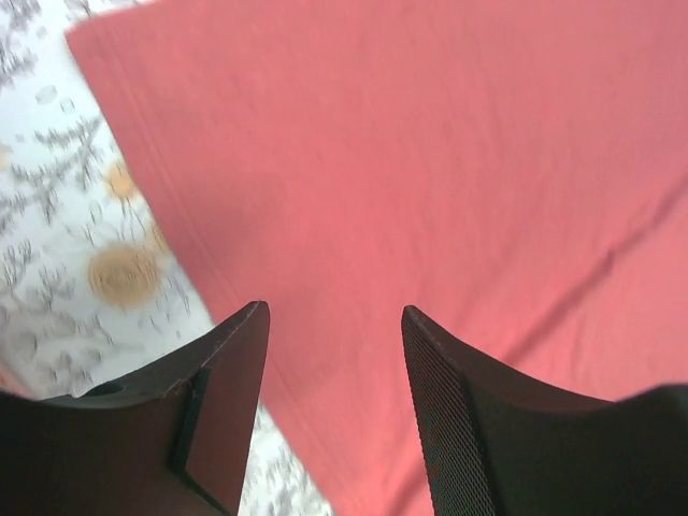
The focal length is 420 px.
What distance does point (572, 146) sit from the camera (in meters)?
0.29

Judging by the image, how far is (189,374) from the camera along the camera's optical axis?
8.3 centimetres

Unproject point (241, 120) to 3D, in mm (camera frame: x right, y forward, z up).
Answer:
(-55, 247, 83)

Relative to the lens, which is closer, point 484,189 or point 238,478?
point 238,478

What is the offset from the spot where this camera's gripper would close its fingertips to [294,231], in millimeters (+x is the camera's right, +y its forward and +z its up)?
(-24, 114, 37)

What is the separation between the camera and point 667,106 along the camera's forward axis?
30.2cm

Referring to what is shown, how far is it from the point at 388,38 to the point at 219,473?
0.827 ft

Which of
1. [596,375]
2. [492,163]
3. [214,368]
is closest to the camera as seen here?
[214,368]

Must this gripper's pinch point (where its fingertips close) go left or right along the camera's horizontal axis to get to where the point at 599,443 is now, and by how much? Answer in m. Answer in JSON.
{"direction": "right", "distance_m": 0.028}

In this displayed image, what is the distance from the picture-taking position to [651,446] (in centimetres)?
3.6

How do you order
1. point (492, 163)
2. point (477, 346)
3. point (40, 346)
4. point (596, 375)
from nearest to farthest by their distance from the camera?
point (40, 346) < point (492, 163) < point (477, 346) < point (596, 375)

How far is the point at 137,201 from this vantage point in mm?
243

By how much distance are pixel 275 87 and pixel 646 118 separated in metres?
0.27

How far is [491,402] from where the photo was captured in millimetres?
64

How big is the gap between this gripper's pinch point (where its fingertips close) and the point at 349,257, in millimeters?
126

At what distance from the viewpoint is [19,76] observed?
0.22m

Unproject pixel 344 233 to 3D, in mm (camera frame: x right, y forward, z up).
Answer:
(6, 270, 18)

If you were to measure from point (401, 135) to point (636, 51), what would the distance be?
18.3 centimetres

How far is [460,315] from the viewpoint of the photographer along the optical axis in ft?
0.97

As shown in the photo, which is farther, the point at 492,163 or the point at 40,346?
the point at 492,163

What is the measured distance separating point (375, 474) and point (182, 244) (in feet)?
0.69

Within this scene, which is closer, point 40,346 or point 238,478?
point 238,478

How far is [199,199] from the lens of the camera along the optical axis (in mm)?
249

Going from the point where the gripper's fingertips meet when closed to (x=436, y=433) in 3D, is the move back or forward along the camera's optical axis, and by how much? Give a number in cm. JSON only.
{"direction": "back", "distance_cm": 5.4}

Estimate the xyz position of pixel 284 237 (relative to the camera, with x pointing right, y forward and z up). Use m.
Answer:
(-0.032, 0.263, 0.015)

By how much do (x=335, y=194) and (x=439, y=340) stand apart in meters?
0.17

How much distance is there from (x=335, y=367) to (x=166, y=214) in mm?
145
